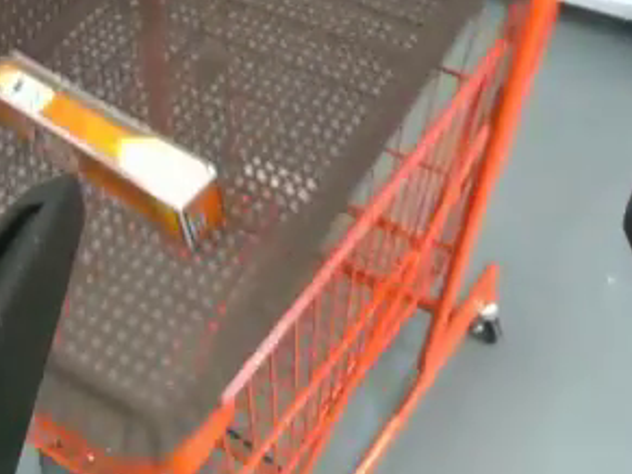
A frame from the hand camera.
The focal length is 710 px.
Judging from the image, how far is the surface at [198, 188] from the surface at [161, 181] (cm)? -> 2.4 centimetres
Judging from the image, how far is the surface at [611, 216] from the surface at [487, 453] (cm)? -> 55.8 centimetres
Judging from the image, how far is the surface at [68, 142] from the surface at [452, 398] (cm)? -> 90.9 centimetres
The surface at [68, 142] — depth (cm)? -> 48.1 centimetres
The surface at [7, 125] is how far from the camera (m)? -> 0.544 metres
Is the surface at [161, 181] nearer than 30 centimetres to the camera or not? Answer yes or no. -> No
